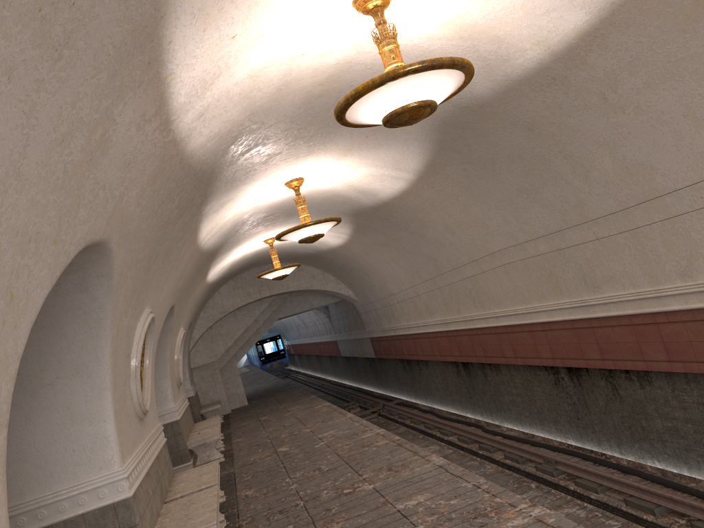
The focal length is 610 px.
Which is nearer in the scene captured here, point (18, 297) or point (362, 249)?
point (18, 297)

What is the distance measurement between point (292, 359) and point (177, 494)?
1492 inches

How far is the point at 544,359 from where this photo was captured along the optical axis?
9240mm

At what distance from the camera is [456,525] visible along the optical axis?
5025 mm

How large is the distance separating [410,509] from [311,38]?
167 inches

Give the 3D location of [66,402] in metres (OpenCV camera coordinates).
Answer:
(-2.41, 1.17, 5.14)

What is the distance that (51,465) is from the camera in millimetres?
5108

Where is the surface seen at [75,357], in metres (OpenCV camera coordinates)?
(-2.29, 0.78, 5.06)

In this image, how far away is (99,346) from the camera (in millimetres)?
5081

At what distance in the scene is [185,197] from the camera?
592cm

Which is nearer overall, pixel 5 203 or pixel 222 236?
pixel 5 203

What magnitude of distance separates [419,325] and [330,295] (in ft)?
23.3

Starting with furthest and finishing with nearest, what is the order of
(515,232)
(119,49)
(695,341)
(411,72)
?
(515,232) → (695,341) → (411,72) → (119,49)

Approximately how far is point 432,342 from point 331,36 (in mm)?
10039

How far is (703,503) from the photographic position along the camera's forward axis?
5853mm

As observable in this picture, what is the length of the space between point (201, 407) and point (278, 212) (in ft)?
30.7

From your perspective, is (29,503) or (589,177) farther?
(589,177)

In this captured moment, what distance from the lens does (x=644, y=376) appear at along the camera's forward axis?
7268 millimetres

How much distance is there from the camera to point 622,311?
23.5ft

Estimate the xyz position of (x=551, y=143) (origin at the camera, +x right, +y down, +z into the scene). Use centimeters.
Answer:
(211, -128, 647)

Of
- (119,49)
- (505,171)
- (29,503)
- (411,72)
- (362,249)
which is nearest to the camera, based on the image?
(119,49)

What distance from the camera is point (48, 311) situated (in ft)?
15.4

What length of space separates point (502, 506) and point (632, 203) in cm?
332
